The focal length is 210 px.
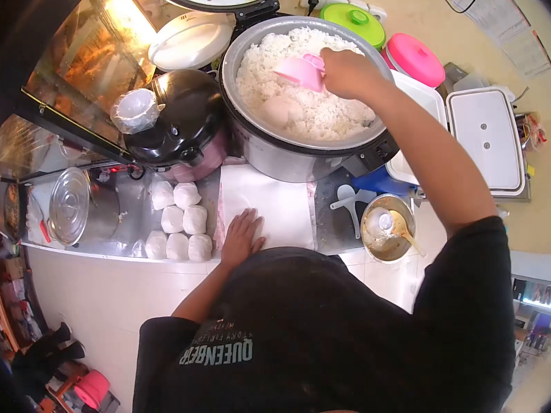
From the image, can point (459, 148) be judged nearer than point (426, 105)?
Yes

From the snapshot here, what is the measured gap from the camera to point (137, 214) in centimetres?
57.8

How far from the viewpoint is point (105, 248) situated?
0.552 meters

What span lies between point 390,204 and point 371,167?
0.361 m

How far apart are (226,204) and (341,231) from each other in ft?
1.175

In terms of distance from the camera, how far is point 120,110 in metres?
0.337

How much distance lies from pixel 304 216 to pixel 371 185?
23.7 centimetres

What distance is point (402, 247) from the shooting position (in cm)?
60.3

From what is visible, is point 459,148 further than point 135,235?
No

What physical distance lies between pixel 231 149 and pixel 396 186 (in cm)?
51.2

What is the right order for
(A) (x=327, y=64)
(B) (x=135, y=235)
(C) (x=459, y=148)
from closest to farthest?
(C) (x=459, y=148) → (A) (x=327, y=64) → (B) (x=135, y=235)

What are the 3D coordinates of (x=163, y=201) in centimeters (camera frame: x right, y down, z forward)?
(-32.2, -1.5, 54.9)

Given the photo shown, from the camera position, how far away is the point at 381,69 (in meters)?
0.364

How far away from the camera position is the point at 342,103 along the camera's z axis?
39.7 cm

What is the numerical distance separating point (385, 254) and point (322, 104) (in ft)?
1.632

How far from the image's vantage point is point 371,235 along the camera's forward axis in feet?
2.104

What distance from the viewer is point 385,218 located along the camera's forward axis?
59.5 cm

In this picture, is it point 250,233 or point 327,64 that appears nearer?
point 327,64

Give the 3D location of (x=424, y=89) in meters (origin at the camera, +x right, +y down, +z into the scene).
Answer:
(0.440, -0.357, 0.445)

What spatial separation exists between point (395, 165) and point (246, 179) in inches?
16.19

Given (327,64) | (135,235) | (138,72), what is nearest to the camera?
(327,64)

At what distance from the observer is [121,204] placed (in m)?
0.571

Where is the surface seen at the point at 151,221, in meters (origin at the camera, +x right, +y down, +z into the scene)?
(-0.384, 0.046, 0.573)
